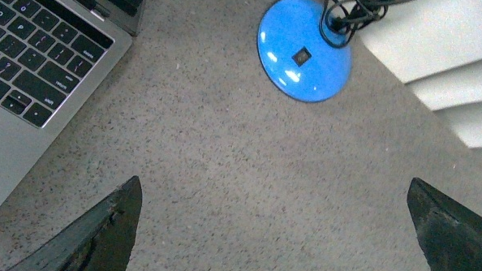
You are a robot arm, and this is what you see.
Prompt: Is the blue disc on the gripper's line, within 4.5 centimetres?
Response: no

Prompt: How far apart are the fingertips and the keyboard at (x=40, y=48)?
Response: 27.5 centimetres

Prompt: Quick check: fingertips to the blue disc, along the approach axis, how far?
Response: 28.2 centimetres

